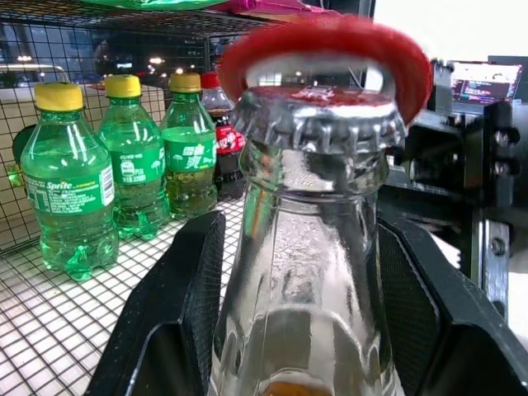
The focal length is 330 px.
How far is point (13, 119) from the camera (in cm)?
31.3
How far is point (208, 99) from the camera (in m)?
0.400
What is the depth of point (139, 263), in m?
0.316
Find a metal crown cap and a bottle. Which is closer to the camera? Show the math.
Metal crown cap: pixel (323, 120), depth: about 6.1 cm
Bottle: pixel (67, 164), depth: about 24.7 cm
Compare the depths: 6.1 < 24.7
Answer: metal crown cap
